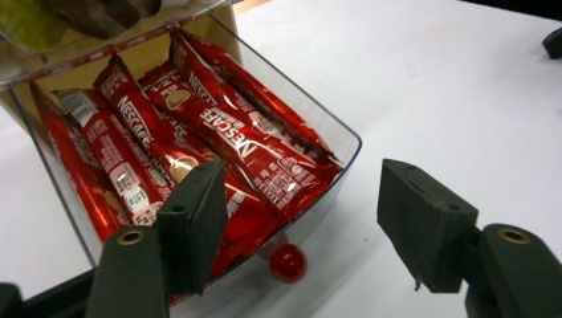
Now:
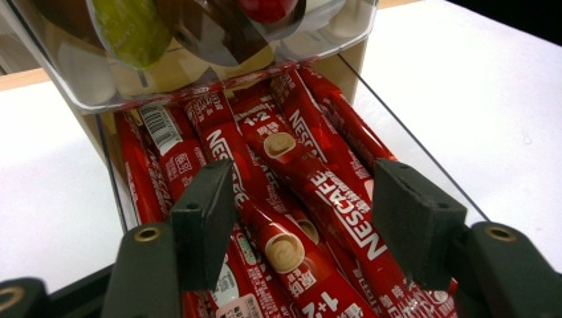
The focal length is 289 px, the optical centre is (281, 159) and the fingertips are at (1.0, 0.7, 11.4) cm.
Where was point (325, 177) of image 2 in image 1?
[210, 111]
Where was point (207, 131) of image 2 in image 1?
[117, 100]
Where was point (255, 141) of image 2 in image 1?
[160, 102]
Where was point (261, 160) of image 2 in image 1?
[170, 117]
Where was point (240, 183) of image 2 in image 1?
[147, 131]
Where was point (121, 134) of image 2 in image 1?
[41, 112]
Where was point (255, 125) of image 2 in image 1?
[159, 90]
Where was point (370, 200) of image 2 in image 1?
[253, 125]
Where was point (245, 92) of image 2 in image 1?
[154, 71]
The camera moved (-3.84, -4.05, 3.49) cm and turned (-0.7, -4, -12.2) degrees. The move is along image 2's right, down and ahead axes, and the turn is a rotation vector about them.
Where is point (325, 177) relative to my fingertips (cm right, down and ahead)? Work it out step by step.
Match in image 1: (210, 111)
Lens distortion: small
Without the rotation = (210, 111) rotated by (0.7, 4, 12.2) degrees = (243, 96)
Disparity in x = 243 - 325 = -82 px
Pixels from centre = 243 - 281 = -38 px
Depth = (focal length × move right - pixels from centre × move ahead) / disparity = (289 × (-3.84) - (-38) × 3.49) / (-82) = (-1109.76 - (-132.62)) / (-82) = -977.14 / (-82) = 11.9 cm
Right of the camera = (x - centre x) × depth / focal length = (325 - 281) × 11.9 / 289 = 1.8 cm
Down from the camera = (y - centre y) × depth / focal length = (177 - 159) × 11.9 / 289 = 0.7 cm
From the fingertips = (right, down, depth) - fingertips = (1.8, 0.7, 11.9) - (1.0, 0.7, 11.4) = (0.8, 0.0, 0.5) cm
Between the fingers? maybe
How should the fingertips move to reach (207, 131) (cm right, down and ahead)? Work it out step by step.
Match in image 1: (117, 100)
Lens distortion: small
Without the rotation = (117, 100) rotated by (0.7, 4, 12.2) degrees = (158, 68)
Disparity in y = 68 - 131 = -63 px
Pixels from centre = 68 - 159 = -91 px
Depth = (focal length × move down - pixels from centre × move ahead) / disparity = (289 × (-4.05) - (-91) × 3.49) / (-63) = (-1170.45 - (-317.59)) / (-63) = -852.86 / (-63) = 13.5 cm
Right of the camera = (x - centre x) × depth / focal length = (207 - 281) × 13.5 / 289 = -3.5 cm
Down from the camera = (y - centre y) × depth / focal length = (131 - 159) × 13.5 / 289 = -1.3 cm
From the fingertips = (right, down, depth) - fingertips = (-3.5, -1.3, 13.5) - (1.0, 0.7, 11.4) = (-4.5, -2.0, 2.1) cm
Between the fingers? no
